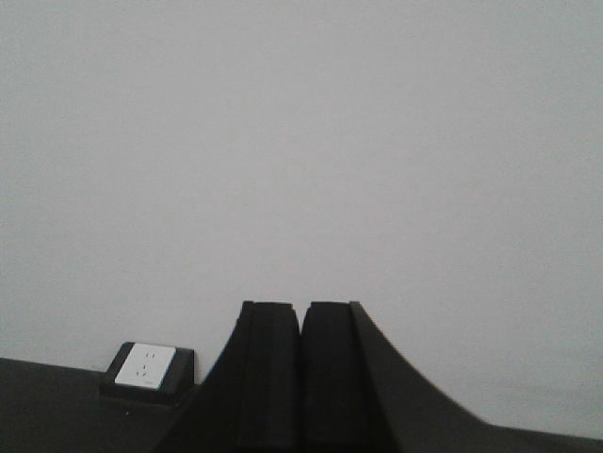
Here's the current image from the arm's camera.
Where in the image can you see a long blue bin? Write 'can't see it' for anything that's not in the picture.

can't see it

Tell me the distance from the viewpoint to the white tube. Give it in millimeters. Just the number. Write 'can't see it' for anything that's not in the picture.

can't see it

Please tell me the depth of the spot at pixel (x=82, y=178) as seen from the camera. Give it in millimeters. Just the number.

890

